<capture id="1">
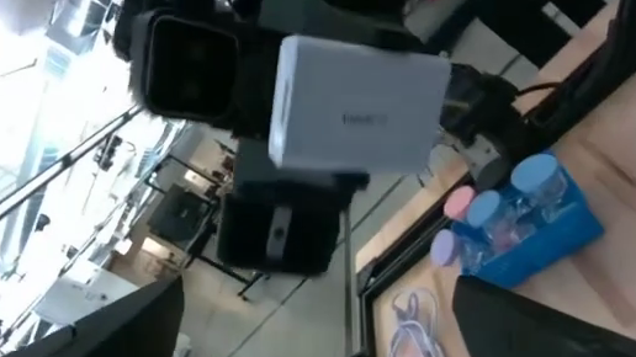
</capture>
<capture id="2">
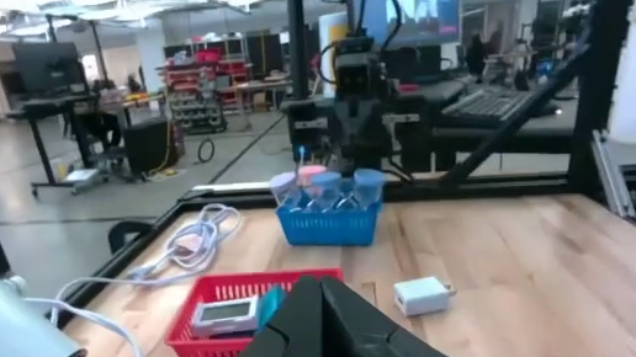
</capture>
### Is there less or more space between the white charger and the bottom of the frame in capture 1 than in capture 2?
more

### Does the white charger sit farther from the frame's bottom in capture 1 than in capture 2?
yes

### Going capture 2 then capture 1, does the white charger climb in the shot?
yes

